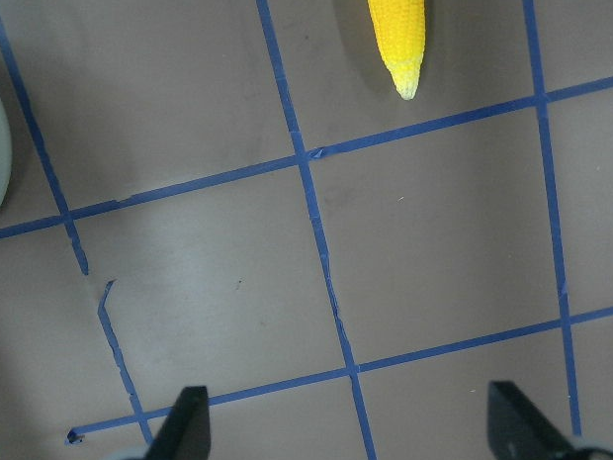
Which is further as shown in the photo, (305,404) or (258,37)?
(305,404)

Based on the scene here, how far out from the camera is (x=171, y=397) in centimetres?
51.8

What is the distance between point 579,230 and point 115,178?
0.476 metres

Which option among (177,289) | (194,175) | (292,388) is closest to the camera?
(194,175)

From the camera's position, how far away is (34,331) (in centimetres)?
49.7

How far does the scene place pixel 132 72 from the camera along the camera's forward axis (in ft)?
1.413

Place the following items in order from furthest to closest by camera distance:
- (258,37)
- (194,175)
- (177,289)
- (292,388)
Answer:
(292,388), (177,289), (194,175), (258,37)

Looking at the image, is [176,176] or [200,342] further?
[200,342]

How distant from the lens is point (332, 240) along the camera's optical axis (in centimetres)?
47.4

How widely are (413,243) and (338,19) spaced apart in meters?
0.230

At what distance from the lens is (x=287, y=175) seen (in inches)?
17.95

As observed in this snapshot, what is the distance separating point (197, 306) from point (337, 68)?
28.1 cm

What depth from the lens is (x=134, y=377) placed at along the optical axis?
0.511m

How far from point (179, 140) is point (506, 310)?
0.385 metres

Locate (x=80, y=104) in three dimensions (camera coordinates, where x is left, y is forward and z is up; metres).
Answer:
(0.215, 0.438, 0.120)

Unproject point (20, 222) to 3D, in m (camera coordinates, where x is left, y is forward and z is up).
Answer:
(0.290, 0.466, 0.008)

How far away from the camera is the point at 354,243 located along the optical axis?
474mm

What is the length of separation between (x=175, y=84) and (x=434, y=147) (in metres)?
0.256

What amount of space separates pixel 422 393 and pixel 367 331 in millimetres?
101

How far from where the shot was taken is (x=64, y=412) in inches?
20.54

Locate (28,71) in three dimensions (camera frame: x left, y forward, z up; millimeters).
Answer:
(260, 430, 148)

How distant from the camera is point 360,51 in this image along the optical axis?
428mm

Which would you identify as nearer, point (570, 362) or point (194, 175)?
point (194, 175)
